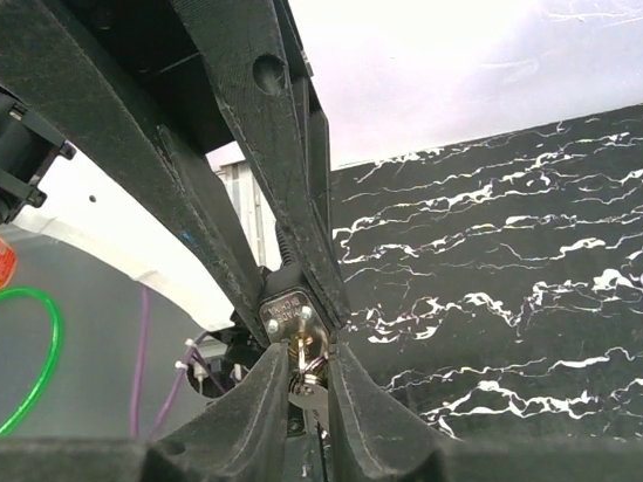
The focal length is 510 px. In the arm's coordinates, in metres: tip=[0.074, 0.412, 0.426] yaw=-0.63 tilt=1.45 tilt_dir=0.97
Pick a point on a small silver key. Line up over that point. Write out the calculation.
Small silver key: at (305, 369)
Where the gripper would land: (307, 352)
Offset right in the image ≈ -0.001 m
Offset up in the image ≈ -0.004 m
Image right, in the arm's axes = (cos(yaw), sin(yaw)) = (cos(-0.63), sin(-0.63)) = (0.808, -0.589)
Image up, in the arm's axes = (-sin(yaw), cos(yaw)) = (0.589, 0.808)
Move = offset right × image right + offset up × image up = -0.001 × (0.808, -0.589) + (-0.004) × (0.589, 0.808) = (-0.003, -0.003) m
New position = tip + move = (0.074, 0.412) + (-0.003, -0.003) = (0.071, 0.409) m
Distance to move = √((-0.003)² + (-0.003)²) = 0.004 m
Lined up to begin with (within 0.02 m)? 0.004 < 0.02, so yes
